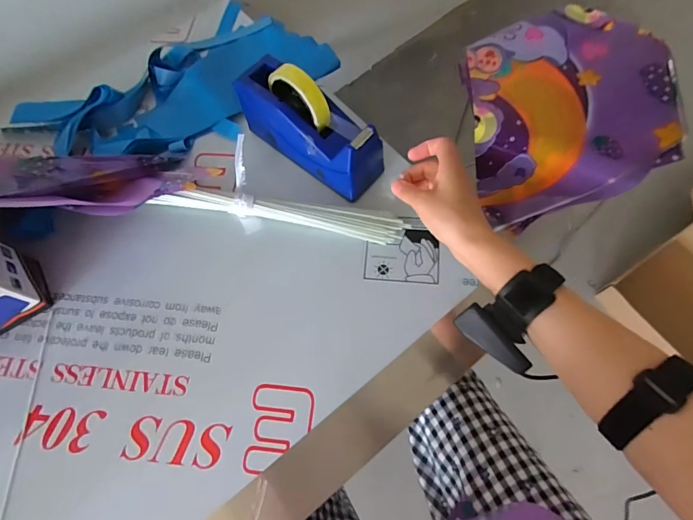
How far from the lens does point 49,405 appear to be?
46.5 centimetres

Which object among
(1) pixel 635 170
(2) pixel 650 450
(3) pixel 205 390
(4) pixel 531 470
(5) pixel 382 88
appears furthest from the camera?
(5) pixel 382 88

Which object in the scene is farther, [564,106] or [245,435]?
[564,106]

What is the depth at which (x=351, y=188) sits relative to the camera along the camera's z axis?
51.6 centimetres

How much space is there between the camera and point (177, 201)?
21.61 inches

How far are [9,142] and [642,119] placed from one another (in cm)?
95.6

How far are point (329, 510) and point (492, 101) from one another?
633mm

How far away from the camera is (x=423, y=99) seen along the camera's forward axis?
1.192 metres

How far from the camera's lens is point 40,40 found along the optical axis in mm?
765

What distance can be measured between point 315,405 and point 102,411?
0.243 m

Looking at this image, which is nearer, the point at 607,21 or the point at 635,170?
the point at 635,170

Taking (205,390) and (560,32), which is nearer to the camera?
(205,390)

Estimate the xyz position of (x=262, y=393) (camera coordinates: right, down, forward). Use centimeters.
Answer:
(-9.6, 15.2, 46.0)

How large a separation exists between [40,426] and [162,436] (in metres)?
0.144

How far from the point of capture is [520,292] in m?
0.327

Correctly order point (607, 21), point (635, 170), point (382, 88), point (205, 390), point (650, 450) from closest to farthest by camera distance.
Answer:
1. point (650, 450)
2. point (205, 390)
3. point (635, 170)
4. point (607, 21)
5. point (382, 88)

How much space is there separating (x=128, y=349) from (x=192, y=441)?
0.136m

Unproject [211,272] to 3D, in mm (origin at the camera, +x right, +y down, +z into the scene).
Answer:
(-171, 16, 512)

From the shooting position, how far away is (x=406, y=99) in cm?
119.7

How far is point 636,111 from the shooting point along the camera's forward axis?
1.984 feet

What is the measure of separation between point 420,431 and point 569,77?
1.938 feet

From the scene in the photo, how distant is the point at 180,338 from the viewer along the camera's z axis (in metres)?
0.487

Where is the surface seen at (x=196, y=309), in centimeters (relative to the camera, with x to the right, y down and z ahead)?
(-18.5, 6.1, 50.1)
